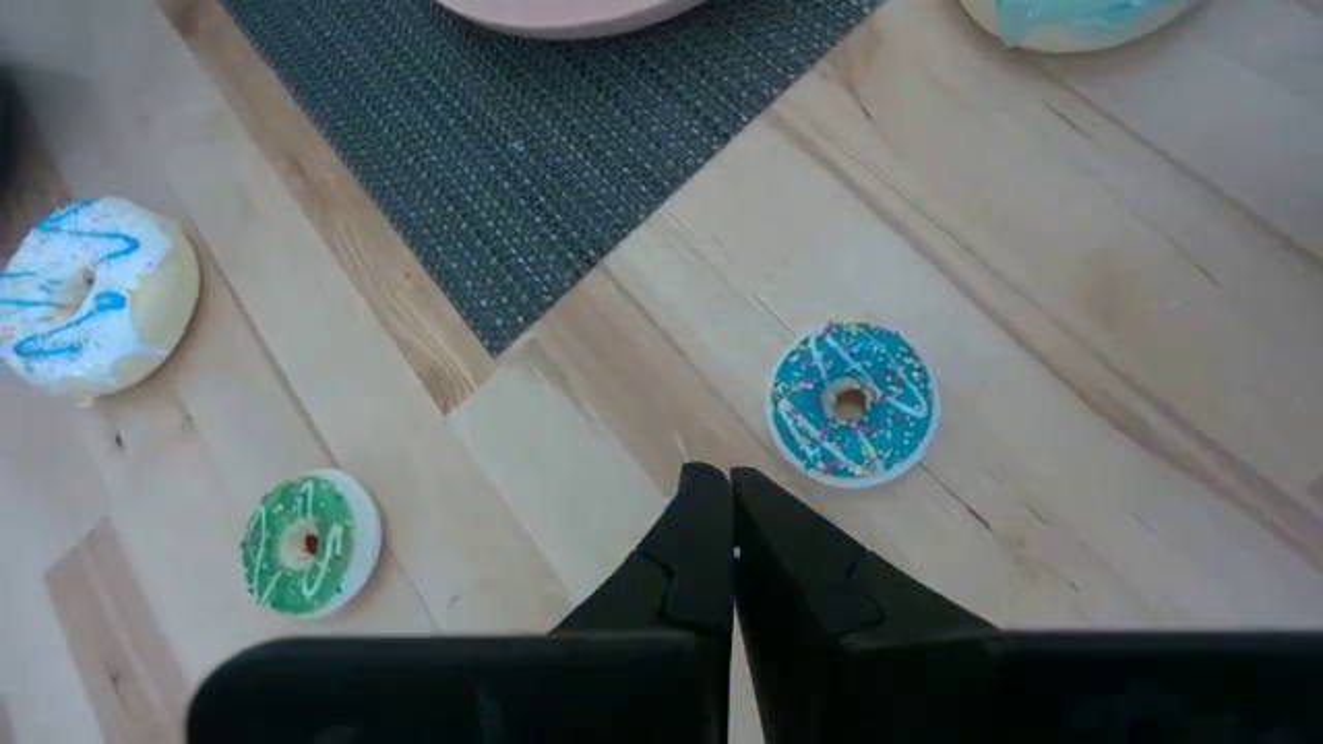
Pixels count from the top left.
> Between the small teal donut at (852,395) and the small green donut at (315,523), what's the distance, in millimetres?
182 millimetres.
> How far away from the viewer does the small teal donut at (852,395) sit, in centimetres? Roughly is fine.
20 centimetres.
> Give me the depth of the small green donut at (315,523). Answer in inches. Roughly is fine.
9 inches.
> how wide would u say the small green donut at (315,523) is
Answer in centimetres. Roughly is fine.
5 centimetres.
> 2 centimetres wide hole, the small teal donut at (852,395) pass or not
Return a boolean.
False
